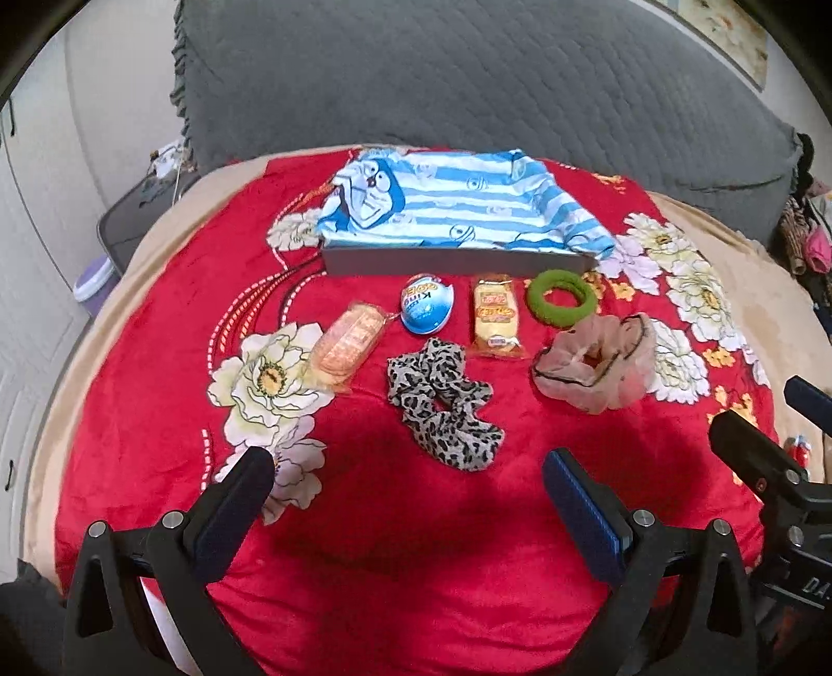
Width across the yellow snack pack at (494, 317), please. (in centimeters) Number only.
4.2
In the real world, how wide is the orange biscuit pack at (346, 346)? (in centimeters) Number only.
4.2
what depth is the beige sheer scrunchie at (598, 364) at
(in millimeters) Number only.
236
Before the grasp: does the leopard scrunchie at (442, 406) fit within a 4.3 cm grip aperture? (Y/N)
N.
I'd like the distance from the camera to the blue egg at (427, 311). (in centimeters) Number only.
27.7
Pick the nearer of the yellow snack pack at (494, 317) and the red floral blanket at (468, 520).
red floral blanket
